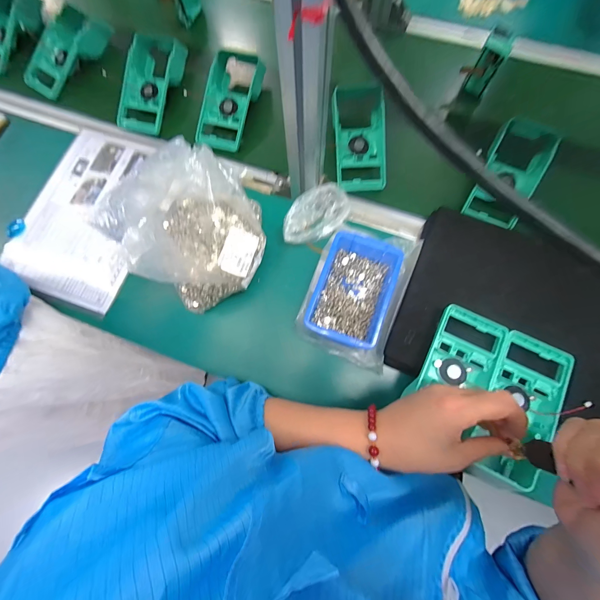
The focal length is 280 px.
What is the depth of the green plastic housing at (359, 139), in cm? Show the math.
Edges: (356, 86), (361, 192)
True size: about 18.2 cm
Size in the image = sqrt((361 - 356)^2 + (192 - 86)^2) = 106 px
Distance = focal length * true size / size in the image = 280 * 18.2 / 106 = 48.1 cm
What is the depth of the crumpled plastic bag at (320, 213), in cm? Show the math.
Edges: (286, 213), (349, 213)
True size: about 9.6 cm
Size in the image = 349 - 286 = 63 px
Distance = focal length * true size / size in the image = 280 * 9.6 / 63 = 42.7 cm
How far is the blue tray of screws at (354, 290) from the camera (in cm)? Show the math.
Edges: (371, 237), (334, 342)
True size: about 15.8 cm
Size in the image = sqrt((371 - 334)^2 + (342 - 237)^2) = 111 px
Distance = focal length * true size / size in the image = 280 * 15.8 / 111 = 39.9 cm
